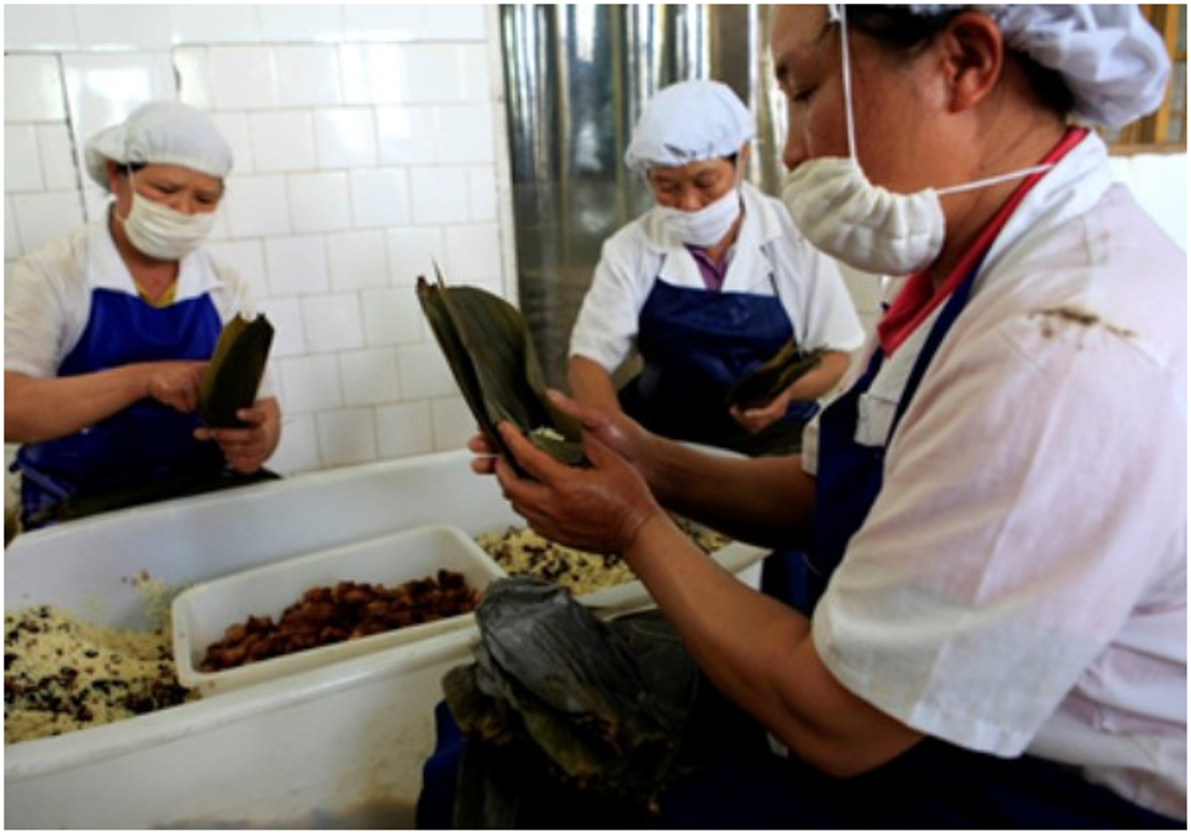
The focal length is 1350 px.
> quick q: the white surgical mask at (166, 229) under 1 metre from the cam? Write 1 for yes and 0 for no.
0
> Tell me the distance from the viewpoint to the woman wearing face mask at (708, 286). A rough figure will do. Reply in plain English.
It's roughly 2.6 metres from the lens.
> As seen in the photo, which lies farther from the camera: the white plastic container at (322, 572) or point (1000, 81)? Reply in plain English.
the white plastic container at (322, 572)
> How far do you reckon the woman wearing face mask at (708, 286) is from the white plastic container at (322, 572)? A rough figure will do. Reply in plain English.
Straight line: 1.0 metres.
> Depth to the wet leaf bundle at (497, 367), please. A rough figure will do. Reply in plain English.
Around 1.8 metres.
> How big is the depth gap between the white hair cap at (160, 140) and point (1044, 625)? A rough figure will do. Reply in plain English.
Around 1.0 metres deeper.
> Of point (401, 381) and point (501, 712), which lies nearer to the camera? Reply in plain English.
Point (501, 712) sits closer.
